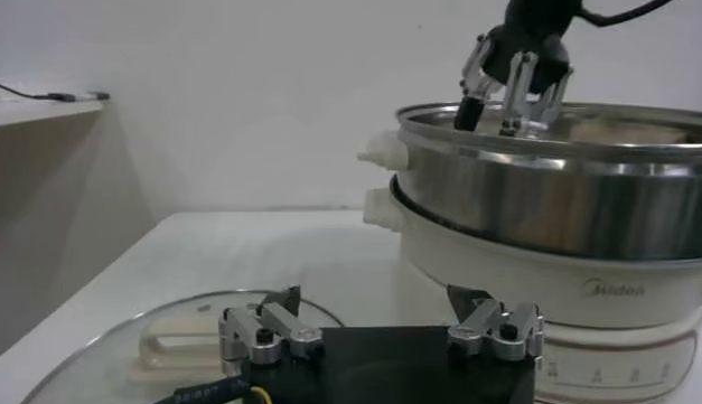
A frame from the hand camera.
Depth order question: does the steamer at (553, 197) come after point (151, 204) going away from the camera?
no
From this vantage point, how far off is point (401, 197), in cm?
34.2
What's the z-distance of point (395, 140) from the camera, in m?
0.334
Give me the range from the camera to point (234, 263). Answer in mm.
529
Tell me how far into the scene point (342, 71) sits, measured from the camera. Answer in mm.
643
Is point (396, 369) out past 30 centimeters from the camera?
no
